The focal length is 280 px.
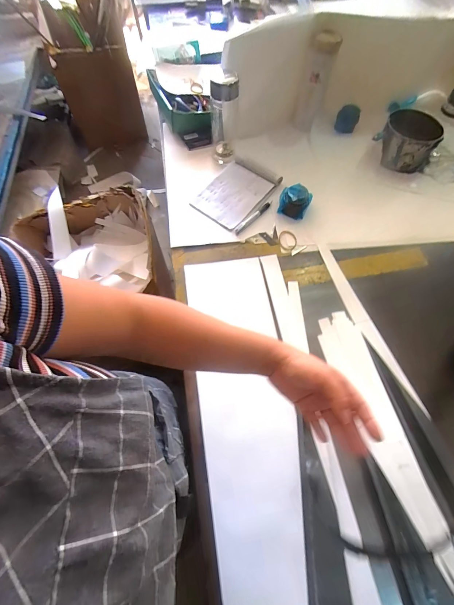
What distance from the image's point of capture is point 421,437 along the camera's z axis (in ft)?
1.556

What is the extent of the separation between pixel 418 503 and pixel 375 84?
3.164 feet

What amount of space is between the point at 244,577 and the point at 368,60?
1092 mm

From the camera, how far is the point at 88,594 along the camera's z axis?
16.4 centimetres

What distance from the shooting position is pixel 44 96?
1.968 meters

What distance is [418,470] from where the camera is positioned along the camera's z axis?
1.411 feet

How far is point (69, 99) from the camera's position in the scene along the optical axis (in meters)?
1.826

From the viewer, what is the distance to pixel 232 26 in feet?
4.045

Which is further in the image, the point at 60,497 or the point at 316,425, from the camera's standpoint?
the point at 316,425

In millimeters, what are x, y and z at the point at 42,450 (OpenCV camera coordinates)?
(-108, 86, 165)

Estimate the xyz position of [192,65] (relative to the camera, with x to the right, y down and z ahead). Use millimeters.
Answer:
(-117, -812, 966)

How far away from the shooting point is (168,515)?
0.254m

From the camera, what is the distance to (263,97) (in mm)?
797

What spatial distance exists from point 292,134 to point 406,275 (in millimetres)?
548

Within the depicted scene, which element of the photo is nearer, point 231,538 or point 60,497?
point 60,497

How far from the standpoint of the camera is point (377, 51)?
27.34 inches

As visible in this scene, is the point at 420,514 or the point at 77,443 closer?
the point at 77,443

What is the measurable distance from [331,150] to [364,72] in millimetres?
187

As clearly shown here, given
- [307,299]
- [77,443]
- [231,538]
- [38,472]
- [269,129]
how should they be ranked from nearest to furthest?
[38,472] → [77,443] → [231,538] → [307,299] → [269,129]

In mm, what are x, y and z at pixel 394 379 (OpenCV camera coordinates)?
(310, 143, 524)

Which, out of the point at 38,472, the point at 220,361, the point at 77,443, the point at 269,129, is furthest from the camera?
the point at 269,129

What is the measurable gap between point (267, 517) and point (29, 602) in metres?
0.352
